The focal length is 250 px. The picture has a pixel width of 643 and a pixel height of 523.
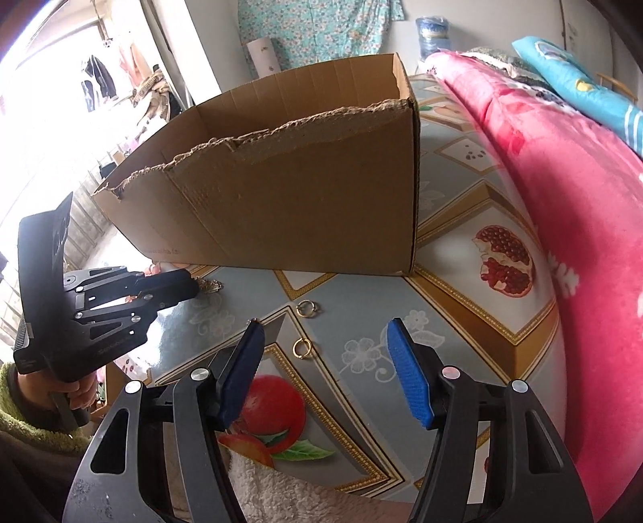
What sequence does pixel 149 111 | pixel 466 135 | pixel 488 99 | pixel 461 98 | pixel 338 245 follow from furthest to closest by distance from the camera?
pixel 149 111
pixel 461 98
pixel 488 99
pixel 466 135
pixel 338 245

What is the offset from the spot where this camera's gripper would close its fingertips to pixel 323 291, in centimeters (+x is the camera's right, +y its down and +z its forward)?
(-0.4, -1.8, 3.9)

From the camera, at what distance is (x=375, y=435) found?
0.106m

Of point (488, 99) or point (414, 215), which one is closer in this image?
point (414, 215)

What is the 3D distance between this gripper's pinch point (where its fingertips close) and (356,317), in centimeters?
2.8

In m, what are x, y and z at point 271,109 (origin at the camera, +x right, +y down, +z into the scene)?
(-0.078, -0.209, 0.281)

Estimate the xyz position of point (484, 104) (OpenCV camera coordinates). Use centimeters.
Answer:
(28.1, -28.8, 30.9)

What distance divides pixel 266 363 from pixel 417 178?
13.6 cm

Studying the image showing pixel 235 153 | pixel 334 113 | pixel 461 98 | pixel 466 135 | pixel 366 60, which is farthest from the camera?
pixel 461 98

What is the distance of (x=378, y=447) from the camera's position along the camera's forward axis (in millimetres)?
101

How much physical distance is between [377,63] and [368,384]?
11.92 inches

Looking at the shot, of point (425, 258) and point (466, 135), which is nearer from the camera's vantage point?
point (425, 258)

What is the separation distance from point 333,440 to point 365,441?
17 mm

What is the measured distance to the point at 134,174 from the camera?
124mm

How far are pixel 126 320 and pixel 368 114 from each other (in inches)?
7.08

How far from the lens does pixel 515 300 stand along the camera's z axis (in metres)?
0.125

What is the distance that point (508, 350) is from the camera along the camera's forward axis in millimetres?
110

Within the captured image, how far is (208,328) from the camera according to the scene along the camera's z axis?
171mm

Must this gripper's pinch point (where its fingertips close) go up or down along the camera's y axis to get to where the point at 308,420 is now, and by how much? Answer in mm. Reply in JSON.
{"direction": "down", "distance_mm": 51}

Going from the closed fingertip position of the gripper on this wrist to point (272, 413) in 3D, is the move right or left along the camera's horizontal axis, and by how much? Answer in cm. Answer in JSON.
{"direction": "left", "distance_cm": 3.4}

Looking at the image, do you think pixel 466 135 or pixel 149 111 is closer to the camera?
pixel 466 135

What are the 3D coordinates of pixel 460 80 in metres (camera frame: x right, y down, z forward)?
(0.311, -0.433, 0.397)

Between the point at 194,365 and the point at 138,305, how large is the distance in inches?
2.40

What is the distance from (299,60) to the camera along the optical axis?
5.094 feet

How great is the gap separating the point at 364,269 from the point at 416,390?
3.89 inches

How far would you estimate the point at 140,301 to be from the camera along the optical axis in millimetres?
137

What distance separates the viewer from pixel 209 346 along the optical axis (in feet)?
0.528
